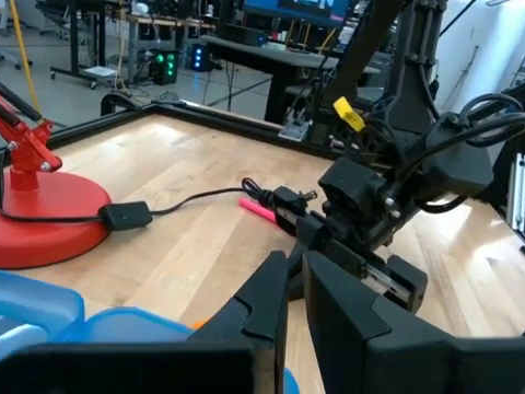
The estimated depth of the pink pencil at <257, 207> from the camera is 47.7 cm.
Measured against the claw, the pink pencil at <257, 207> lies left.
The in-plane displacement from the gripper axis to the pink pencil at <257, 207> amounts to 1.3 cm to the left and 11.6 cm down.
